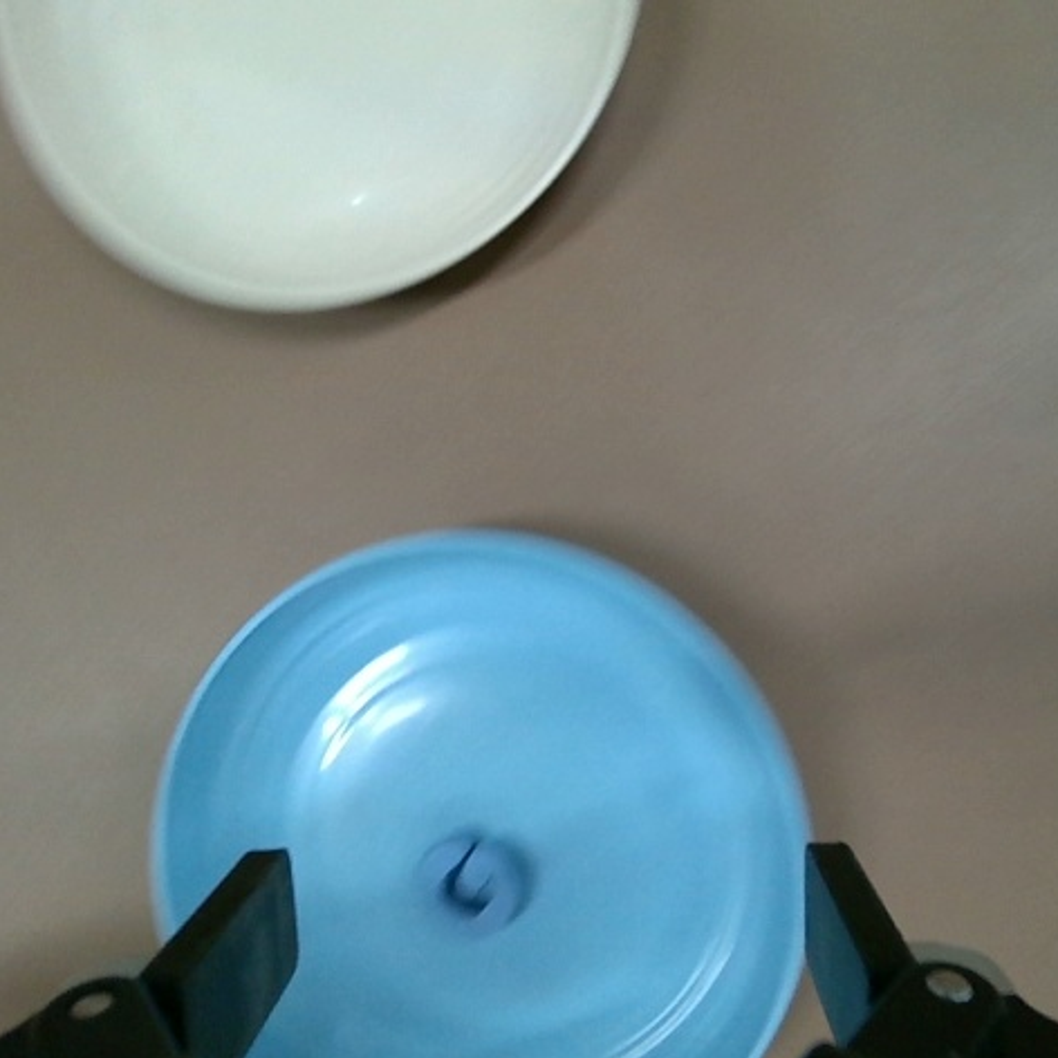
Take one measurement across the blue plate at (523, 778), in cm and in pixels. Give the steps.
Physical size ≈ 20.1 cm
Edge pixels: (158, 803), (801, 803)
Size in pixels = 801 − 158 = 643 px
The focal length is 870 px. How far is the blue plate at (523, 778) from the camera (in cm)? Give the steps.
Depth = focal length × physical size / size in pixels = 870 × 20.1 / 643 = 27.2 cm
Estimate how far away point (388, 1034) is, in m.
0.278
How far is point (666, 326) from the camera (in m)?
0.275
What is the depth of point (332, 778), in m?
0.284
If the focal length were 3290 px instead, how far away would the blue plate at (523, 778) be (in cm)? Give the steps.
Depth = focal length × physical size / size in pixels = 3290 × 20.1 / 643 = 102.8 cm
